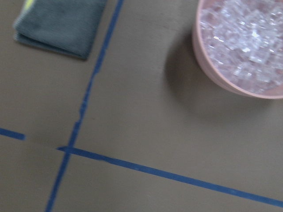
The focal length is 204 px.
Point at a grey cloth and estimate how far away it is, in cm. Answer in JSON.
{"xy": [62, 24], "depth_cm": 32.7}
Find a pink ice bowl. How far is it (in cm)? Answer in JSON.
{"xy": [241, 42], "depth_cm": 32.9}
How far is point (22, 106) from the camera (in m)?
0.31
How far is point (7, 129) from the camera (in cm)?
30.6
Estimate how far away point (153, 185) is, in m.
0.33
